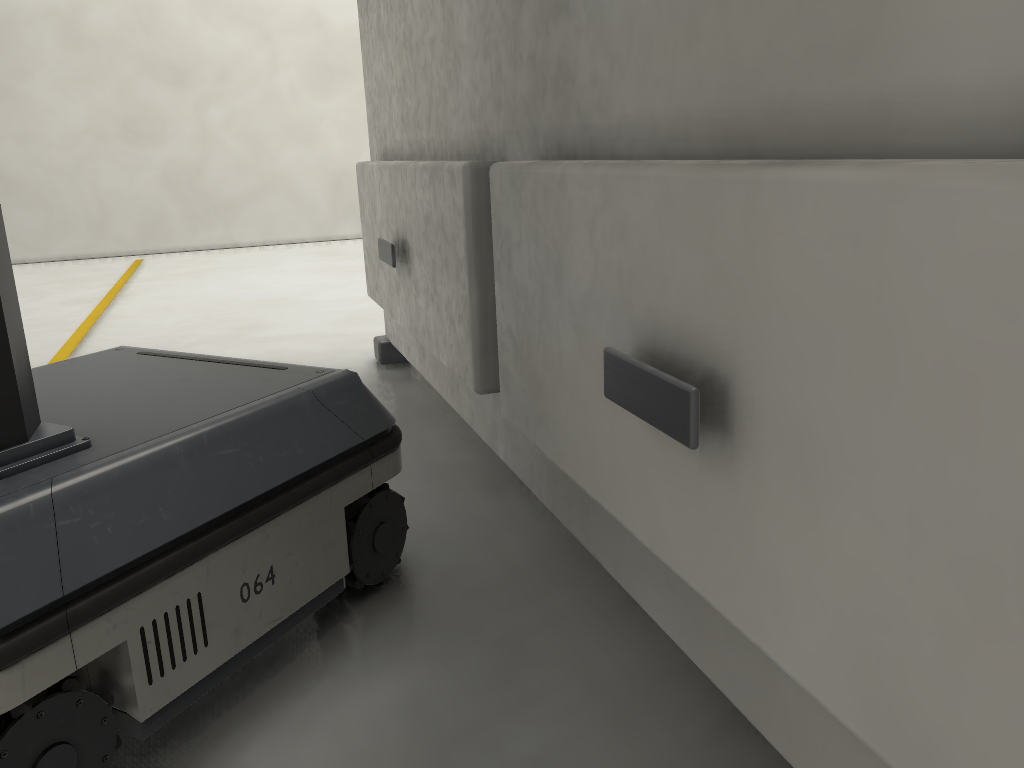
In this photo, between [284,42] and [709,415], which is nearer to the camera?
[709,415]

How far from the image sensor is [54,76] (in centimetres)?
444.0

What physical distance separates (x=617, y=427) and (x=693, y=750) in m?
0.28

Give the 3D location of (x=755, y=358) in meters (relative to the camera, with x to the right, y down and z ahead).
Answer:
(0.142, -0.015, 0.491)

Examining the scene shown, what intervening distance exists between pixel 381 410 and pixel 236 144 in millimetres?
4308

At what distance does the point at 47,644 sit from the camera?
604 mm

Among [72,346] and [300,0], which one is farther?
[300,0]

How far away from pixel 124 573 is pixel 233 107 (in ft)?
15.09

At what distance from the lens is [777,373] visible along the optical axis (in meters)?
0.47

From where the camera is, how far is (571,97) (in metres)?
0.83

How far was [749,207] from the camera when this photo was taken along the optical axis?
0.48 meters

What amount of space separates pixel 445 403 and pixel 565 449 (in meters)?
0.92

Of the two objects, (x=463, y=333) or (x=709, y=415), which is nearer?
(x=709, y=415)

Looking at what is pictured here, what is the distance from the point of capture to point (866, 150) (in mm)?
462

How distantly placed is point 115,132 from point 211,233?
2.337ft

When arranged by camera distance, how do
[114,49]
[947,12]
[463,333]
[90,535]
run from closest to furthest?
[947,12]
[90,535]
[463,333]
[114,49]

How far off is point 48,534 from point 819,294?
1.846ft

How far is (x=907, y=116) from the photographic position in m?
0.43

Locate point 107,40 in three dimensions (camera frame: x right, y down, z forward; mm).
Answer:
(-2147, -1824, 4477)

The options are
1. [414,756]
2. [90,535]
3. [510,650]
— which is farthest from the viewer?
[510,650]

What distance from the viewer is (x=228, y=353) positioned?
7.379 feet

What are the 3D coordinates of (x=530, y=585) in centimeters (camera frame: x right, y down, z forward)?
(2.2, 23.6, 98.8)

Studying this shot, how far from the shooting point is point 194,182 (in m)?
4.78
